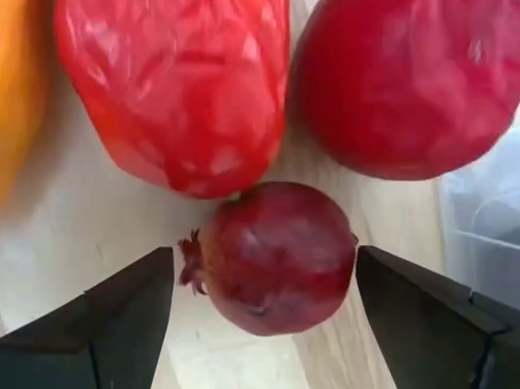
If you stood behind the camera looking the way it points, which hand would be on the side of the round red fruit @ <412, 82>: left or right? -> right
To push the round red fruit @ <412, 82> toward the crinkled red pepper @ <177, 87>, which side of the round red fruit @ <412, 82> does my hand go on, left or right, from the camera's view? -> right
